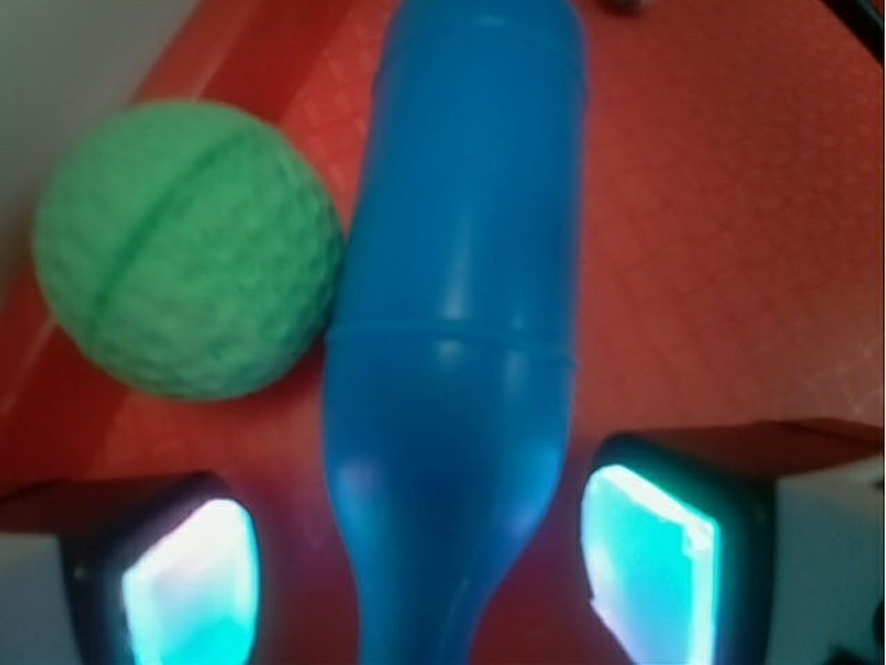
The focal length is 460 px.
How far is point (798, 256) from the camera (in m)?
0.086
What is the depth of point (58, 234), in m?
0.051
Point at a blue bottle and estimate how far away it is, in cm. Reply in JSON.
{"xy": [447, 388], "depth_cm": 5.2}
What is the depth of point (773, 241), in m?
0.086
